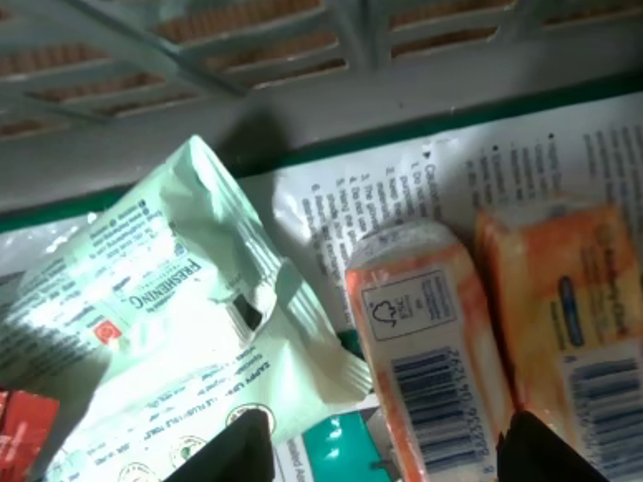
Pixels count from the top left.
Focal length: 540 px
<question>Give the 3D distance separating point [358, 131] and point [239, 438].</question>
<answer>9.3 centimeters</answer>
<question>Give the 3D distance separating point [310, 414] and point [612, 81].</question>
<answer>12.2 centimeters</answer>
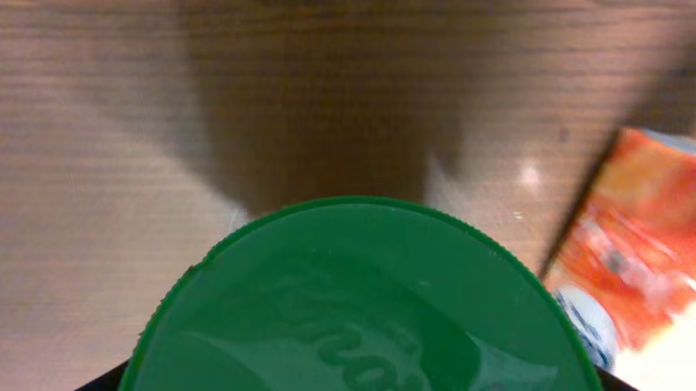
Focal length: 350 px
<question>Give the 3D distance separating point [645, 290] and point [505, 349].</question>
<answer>7.0 centimeters</answer>
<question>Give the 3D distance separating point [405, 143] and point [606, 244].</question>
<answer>7.0 centimeters</answer>
